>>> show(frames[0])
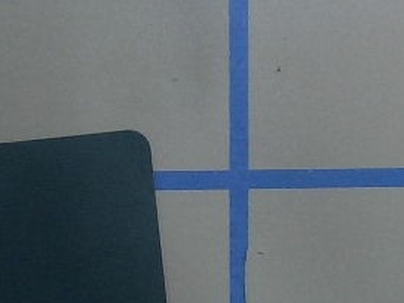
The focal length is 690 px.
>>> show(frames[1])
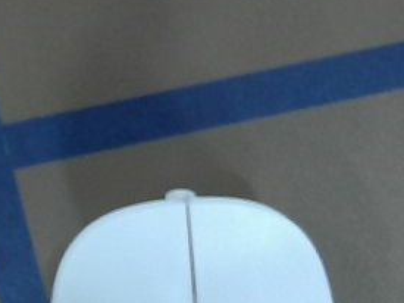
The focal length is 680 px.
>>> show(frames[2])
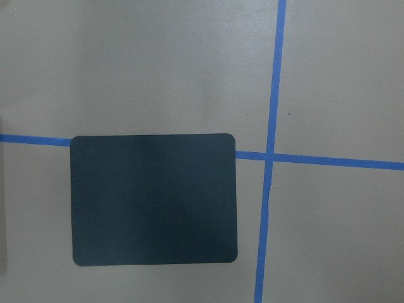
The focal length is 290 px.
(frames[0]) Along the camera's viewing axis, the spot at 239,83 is 355 mm out.
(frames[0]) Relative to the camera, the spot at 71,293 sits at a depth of 352 mm.
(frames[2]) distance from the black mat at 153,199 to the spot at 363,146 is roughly 279 mm
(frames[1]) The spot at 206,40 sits 137 mm from the camera.
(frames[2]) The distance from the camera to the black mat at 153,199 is 370 mm.
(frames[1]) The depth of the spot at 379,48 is 143 mm.
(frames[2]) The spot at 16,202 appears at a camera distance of 368 mm.
